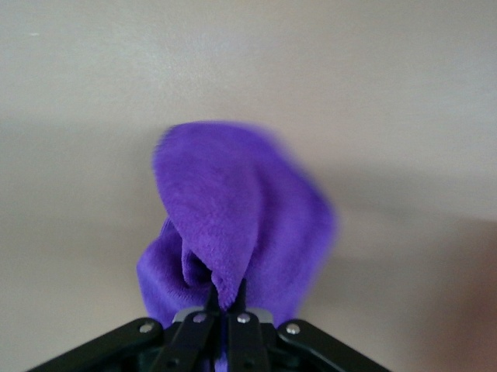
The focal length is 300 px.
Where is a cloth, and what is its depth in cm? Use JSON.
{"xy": [249, 217], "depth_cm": 20.2}
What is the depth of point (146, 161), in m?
0.233
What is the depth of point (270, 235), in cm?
21.4
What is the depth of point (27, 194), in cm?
24.4
